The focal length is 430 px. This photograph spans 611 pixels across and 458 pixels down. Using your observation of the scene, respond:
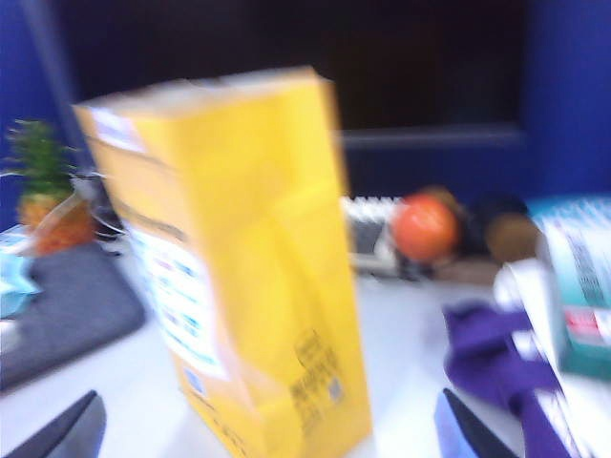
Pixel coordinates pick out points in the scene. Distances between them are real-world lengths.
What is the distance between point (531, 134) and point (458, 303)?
0.844 feet

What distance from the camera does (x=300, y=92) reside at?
232 mm

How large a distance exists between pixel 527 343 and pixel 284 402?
19.6 cm

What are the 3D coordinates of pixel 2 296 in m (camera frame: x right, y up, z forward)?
(-0.377, -0.084, 0.531)

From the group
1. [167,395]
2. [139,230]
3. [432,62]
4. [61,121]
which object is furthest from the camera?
[61,121]

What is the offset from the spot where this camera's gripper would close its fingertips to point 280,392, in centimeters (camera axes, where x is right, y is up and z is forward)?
(-1.0, -6.2, 16.6)

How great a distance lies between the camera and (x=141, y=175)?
0.231 m

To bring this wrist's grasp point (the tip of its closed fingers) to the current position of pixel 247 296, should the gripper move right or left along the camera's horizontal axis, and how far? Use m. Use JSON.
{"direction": "left", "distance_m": 0.025}

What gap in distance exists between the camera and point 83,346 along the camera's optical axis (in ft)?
1.584

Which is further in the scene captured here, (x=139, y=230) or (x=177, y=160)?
(x=139, y=230)

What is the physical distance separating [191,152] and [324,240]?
101 mm

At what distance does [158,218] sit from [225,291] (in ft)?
0.194

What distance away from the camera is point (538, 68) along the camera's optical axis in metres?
0.537

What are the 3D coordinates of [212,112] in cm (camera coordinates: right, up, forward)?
(-4.6, 5.4, 20.2)

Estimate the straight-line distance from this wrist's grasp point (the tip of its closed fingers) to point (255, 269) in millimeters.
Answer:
142

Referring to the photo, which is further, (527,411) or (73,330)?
(73,330)

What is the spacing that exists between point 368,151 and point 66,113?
0.607 meters

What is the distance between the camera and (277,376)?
0.257m

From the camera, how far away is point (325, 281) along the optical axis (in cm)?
27.3

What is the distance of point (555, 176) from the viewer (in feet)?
1.934

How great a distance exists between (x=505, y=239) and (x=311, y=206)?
28.3cm

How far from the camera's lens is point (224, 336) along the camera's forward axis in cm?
23.7

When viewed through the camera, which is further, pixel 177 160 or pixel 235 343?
pixel 235 343

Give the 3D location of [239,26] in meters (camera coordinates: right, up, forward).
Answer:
(-0.085, 0.239, 0.518)

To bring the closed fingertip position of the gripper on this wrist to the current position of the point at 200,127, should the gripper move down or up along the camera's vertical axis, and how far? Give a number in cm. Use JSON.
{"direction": "up", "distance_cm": 8.3}

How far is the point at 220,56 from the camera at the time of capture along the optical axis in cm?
54.4

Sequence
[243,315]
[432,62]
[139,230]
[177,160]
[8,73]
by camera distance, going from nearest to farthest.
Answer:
[177,160] → [243,315] → [139,230] → [432,62] → [8,73]
